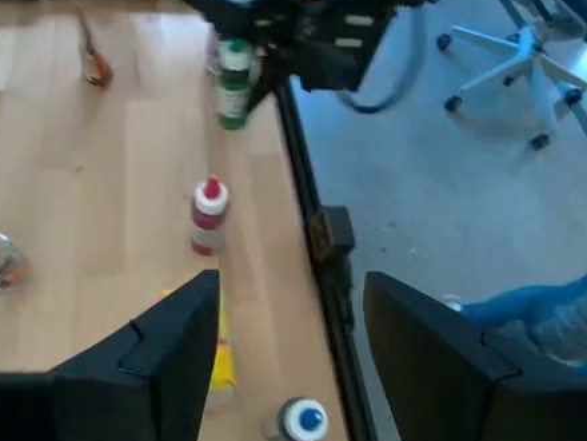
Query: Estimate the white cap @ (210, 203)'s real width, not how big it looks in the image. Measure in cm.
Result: 3.2
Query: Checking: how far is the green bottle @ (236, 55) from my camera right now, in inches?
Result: 16.0
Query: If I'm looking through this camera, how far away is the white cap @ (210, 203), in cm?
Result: 37.0
